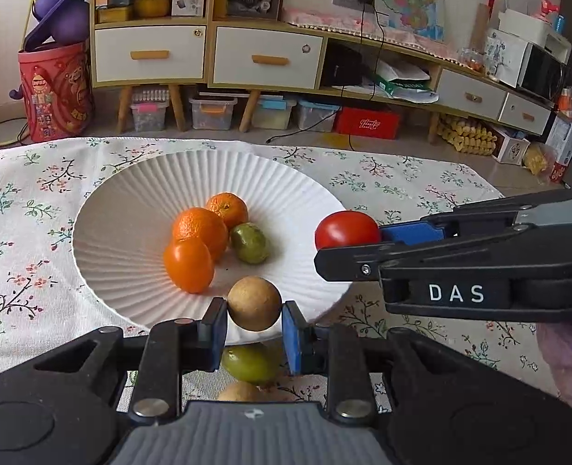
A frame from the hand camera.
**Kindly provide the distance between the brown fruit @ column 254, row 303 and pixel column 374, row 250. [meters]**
0.058 m

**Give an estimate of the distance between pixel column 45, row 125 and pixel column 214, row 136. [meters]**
0.622 m

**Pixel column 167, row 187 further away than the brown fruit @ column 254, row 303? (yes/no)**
Yes

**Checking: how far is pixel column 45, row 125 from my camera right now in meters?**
0.937 m

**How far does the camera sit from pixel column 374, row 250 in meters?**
0.149 m

